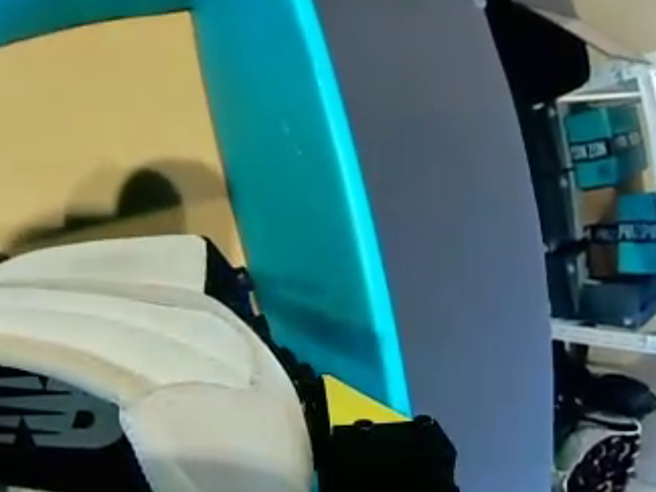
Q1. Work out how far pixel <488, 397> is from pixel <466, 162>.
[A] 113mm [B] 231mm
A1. [B] 231mm

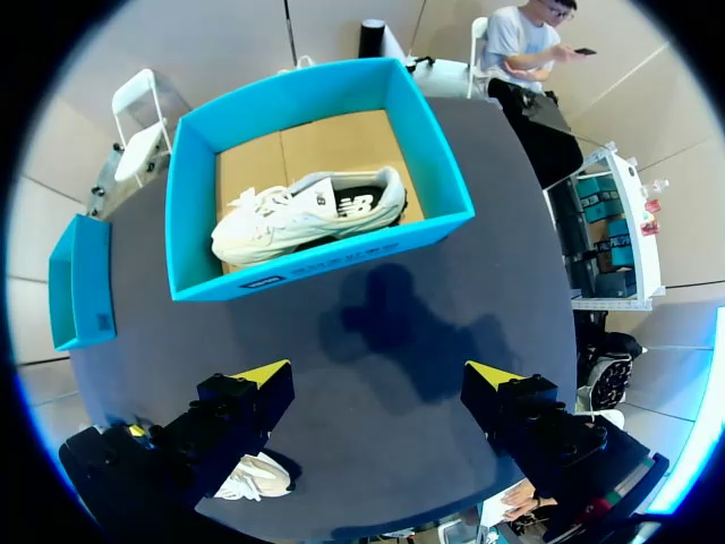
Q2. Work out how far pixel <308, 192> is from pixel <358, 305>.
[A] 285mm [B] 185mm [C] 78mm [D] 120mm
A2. [B] 185mm

